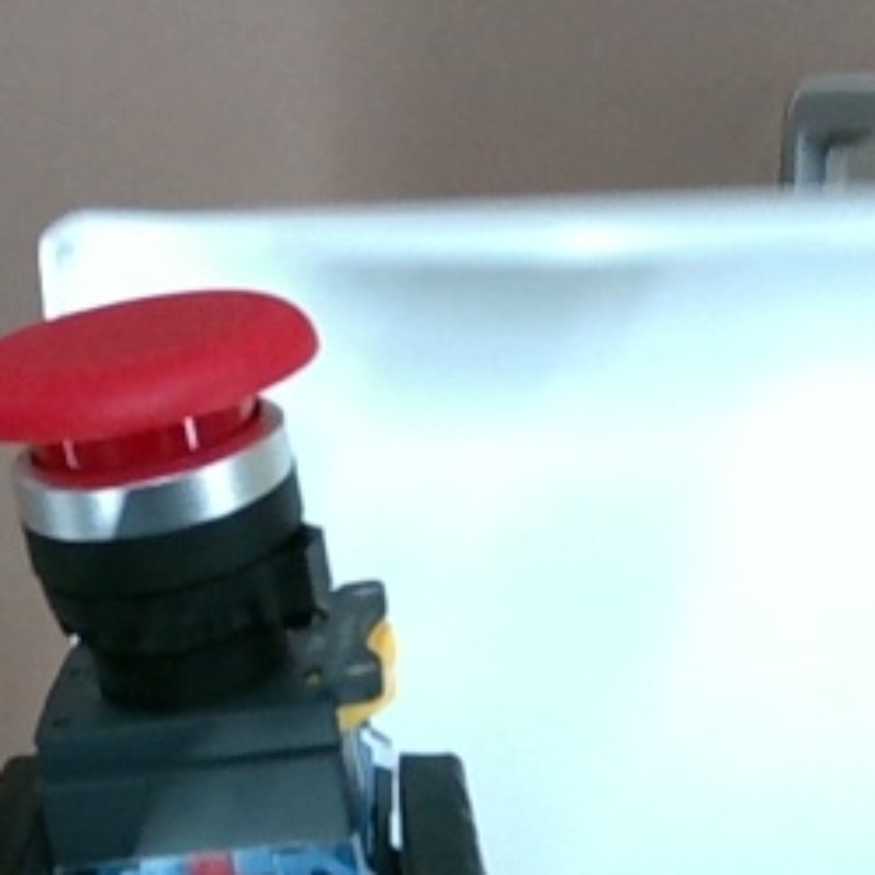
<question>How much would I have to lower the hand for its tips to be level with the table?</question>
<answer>around 24.0 centimeters</answer>
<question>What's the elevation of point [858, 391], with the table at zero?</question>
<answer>around 15.8 centimeters</answer>
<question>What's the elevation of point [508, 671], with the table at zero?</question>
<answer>around 15.6 centimeters</answer>
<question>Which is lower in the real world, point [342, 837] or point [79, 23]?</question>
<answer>point [79, 23]</answer>
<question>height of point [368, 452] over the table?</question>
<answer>around 15.9 centimeters</answer>
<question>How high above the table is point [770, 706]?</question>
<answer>around 15.5 centimeters</answer>
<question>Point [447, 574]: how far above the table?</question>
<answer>around 15.7 centimeters</answer>
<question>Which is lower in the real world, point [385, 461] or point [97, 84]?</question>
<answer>point [97, 84]</answer>
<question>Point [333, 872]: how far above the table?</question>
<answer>around 26.3 centimeters</answer>
